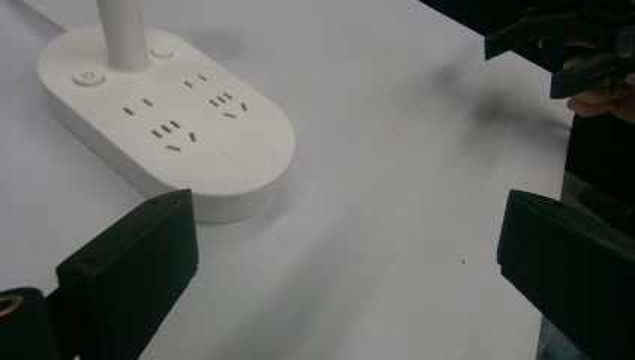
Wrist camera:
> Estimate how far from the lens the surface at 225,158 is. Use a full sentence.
Along the camera's viewing axis, the surface at 225,158 is 19 cm out.
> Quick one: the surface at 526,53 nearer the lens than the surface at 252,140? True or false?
false
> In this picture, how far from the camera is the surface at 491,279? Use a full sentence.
The estimated depth of the surface at 491,279 from the camera is 23 cm.
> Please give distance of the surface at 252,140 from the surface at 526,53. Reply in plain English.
Straight-line distance, the surface at 252,140 to the surface at 526,53: 52 cm.
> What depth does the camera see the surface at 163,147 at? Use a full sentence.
The distance between the camera and the surface at 163,147 comes out to 18 cm.
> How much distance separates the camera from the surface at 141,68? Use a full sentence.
Measured from the camera, the surface at 141,68 is 21 cm away.
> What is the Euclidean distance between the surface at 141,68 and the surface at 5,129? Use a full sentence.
From the surface at 141,68 to the surface at 5,129 it is 9 cm.
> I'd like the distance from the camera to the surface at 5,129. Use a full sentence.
The surface at 5,129 is at a depth of 19 cm.
